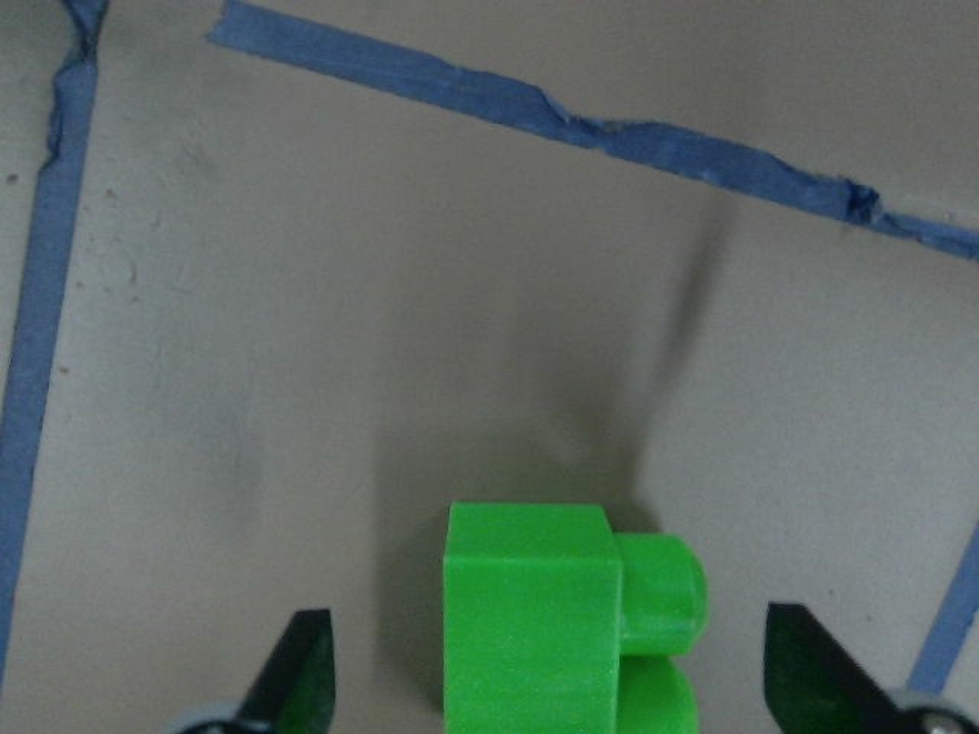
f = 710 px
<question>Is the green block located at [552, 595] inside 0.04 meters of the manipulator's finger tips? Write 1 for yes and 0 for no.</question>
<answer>1</answer>
